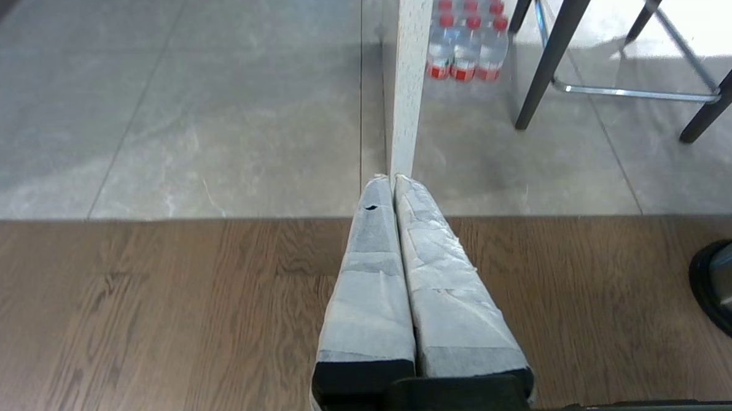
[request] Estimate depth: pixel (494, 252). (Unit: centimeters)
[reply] around 83.4 centimeters
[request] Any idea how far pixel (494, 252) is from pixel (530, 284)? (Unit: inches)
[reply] around 3.7 inches
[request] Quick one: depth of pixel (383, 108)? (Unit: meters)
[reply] around 1.074 meters
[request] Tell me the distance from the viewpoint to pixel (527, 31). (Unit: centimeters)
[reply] around 126.5 centimeters
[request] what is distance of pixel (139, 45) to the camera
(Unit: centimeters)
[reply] around 124.3 centimeters
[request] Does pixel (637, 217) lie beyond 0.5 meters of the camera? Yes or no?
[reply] yes
